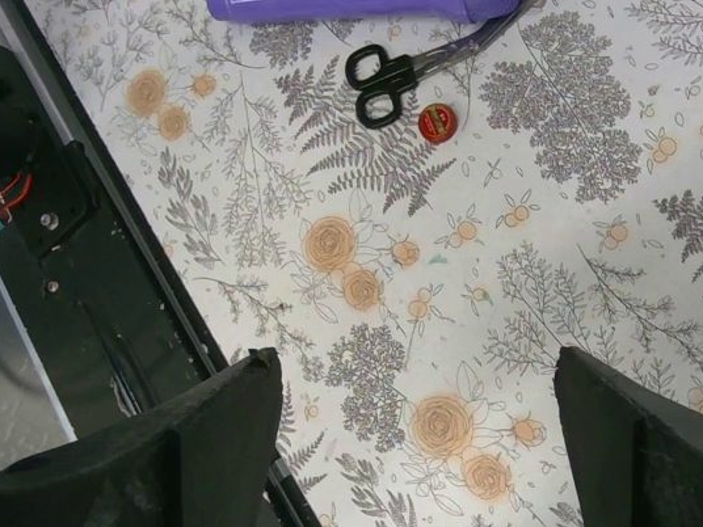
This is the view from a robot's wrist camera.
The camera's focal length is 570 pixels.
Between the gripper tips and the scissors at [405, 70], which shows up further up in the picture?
In the picture, the scissors at [405, 70] appears further up.
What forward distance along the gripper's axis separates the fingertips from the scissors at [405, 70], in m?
The scissors at [405, 70] is 0.288 meters ahead.
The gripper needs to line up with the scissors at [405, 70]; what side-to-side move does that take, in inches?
Should be 0.4 inches left.
